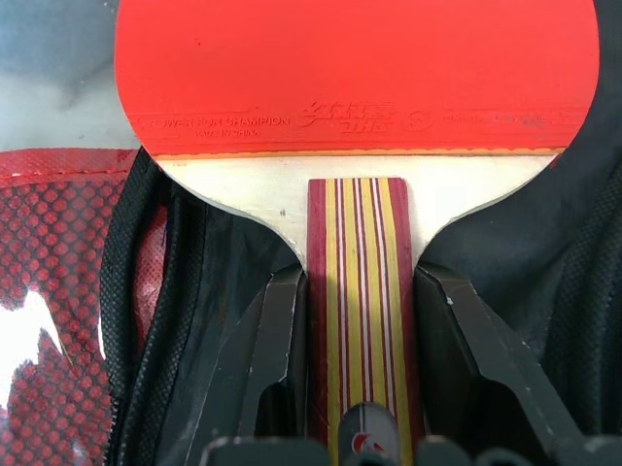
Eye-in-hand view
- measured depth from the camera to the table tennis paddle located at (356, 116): 10 centimeters
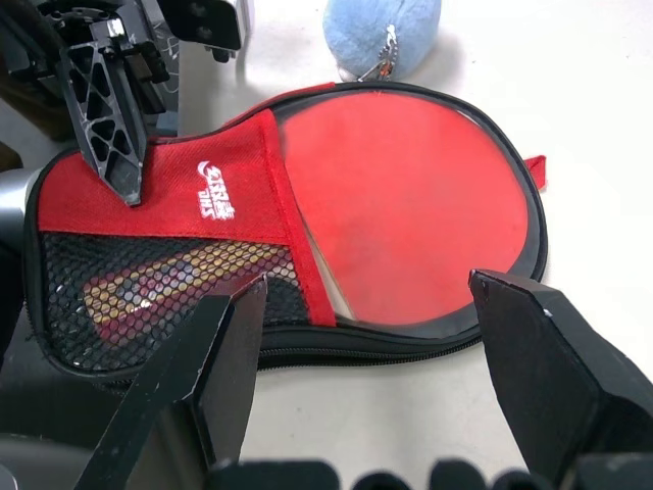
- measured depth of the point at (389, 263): 21 centimeters
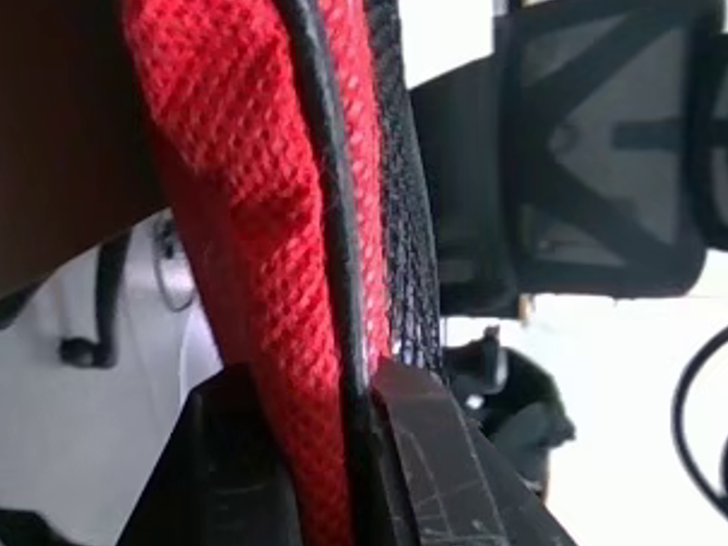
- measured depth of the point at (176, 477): 7 centimeters
